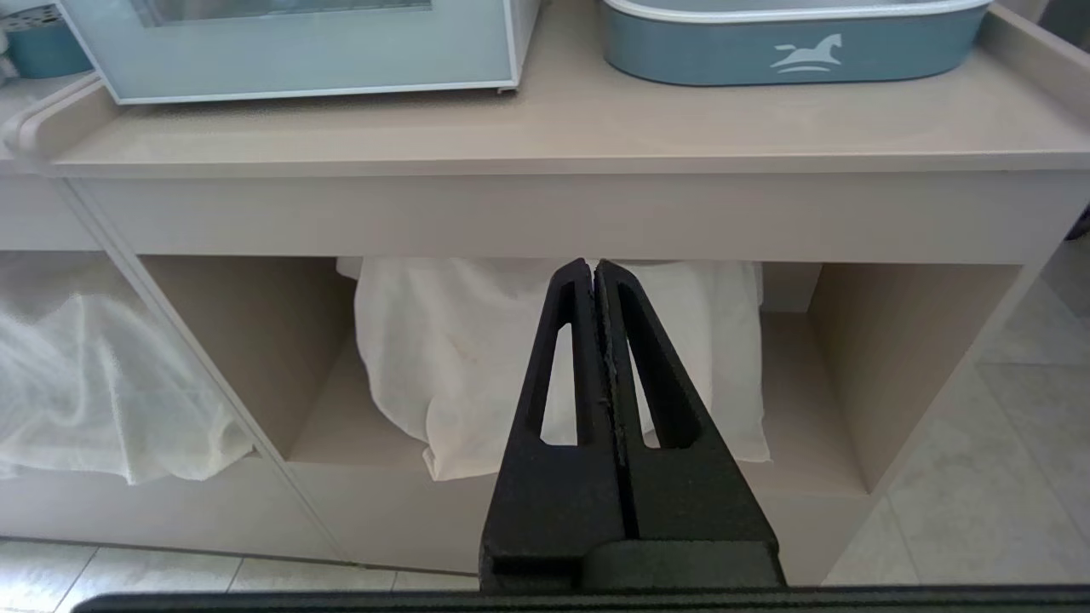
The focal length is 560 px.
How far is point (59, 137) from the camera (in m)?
0.476
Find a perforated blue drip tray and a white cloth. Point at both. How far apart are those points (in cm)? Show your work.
Perforated blue drip tray: pixel (679, 41), depth ≈ 47.4 cm
White cloth: pixel (448, 312), depth ≈ 68.8 cm
Difference across the image ≈ 33.2 cm
Depth difference = 68.8 − 47.4 = 21.4 cm
Total distance = √(difference across the image² + depth difference²) = √(33.2² + 21.4²) = 39.5 cm
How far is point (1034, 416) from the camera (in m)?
1.210
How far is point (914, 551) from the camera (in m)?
1.059
